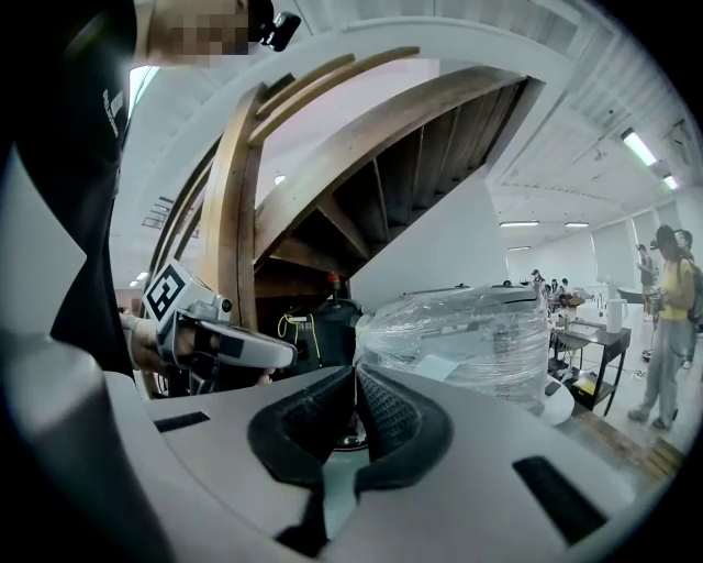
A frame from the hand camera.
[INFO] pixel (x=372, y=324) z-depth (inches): 20.1
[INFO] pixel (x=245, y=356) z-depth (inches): 5.3
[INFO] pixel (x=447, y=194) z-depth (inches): 64.6
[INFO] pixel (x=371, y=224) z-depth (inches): 48.3
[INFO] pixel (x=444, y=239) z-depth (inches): 66.3
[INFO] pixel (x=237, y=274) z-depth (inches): 19.7
